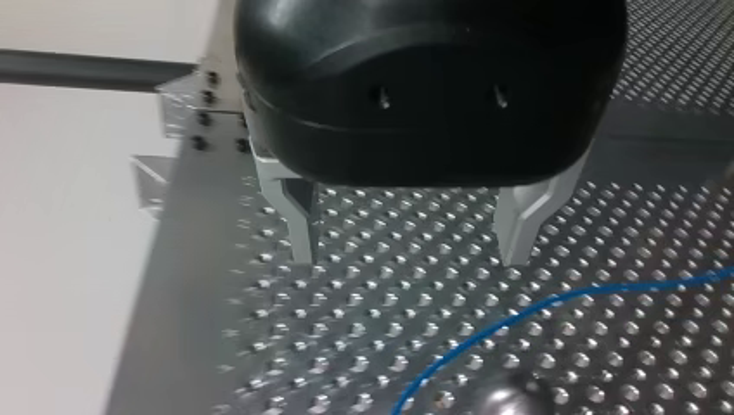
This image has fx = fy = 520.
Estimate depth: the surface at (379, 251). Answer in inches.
12.7 inches.
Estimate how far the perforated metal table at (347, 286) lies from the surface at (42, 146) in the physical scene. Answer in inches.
9.4 inches.
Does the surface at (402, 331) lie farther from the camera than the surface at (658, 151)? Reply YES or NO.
NO.
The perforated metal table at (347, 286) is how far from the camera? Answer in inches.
11.6 inches.
